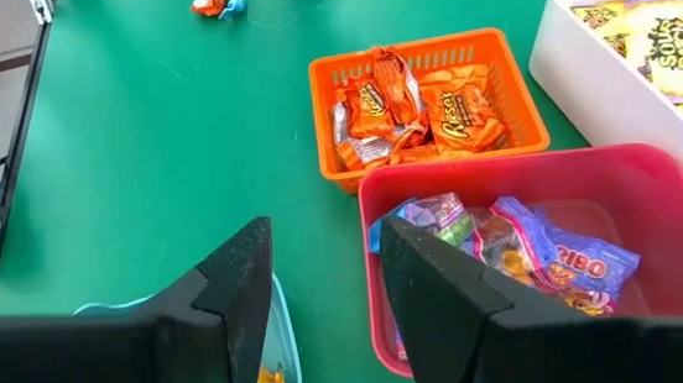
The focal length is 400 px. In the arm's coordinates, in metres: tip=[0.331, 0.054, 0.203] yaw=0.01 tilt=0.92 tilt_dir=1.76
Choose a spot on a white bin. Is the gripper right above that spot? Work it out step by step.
White bin: at (615, 106)
Where the gripper would land: (365, 345)
Error right in the image ≈ 0.185 m
Error up in the image ≈ 0.139 m
Image right, in the arm's axes = (cos(yaw), sin(yaw)) = (cos(0.01), sin(0.01)) = (1.000, 0.010)
Image up, in the arm's axes = (-sin(yaw), cos(yaw)) = (-0.010, 1.000)
Move = error right · image right + error up · image up = 0.185 · (1.000, 0.010) + 0.139 · (-0.010, 1.000) = (0.184, 0.141) m
New position = tip + move = (0.331, 0.054) + (0.184, 0.141) = (0.515, 0.195) m
Length of the move = √(0.184² + 0.141²) = 0.232 m
Lined up (within 0.02 m)? 0.232 ≥ 0.02, so no
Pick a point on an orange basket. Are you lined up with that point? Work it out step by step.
Orange basket: at (478, 46)
Where the gripper would land: (365, 345)
Error right in the image ≈ 0.112 m
Error up in the image ≈ 0.211 m
Image right, in the arm's axes = (cos(yaw), sin(yaw)) = (cos(0.01), sin(0.01)) = (1.000, 0.010)
Image up, in the arm's axes = (-sin(yaw), cos(yaw)) = (-0.010, 1.000)
Move = error right · image right + error up · image up = 0.112 · (1.000, 0.010) + 0.211 · (-0.010, 1.000) = (0.110, 0.212) m
New position = tip + move = (0.331, 0.054) + (0.110, 0.212) = (0.441, 0.266) m
Length of the move = √(0.110² + 0.212²) = 0.239 m
Lined up (within 0.02 m)? 0.239 ≥ 0.02, so no
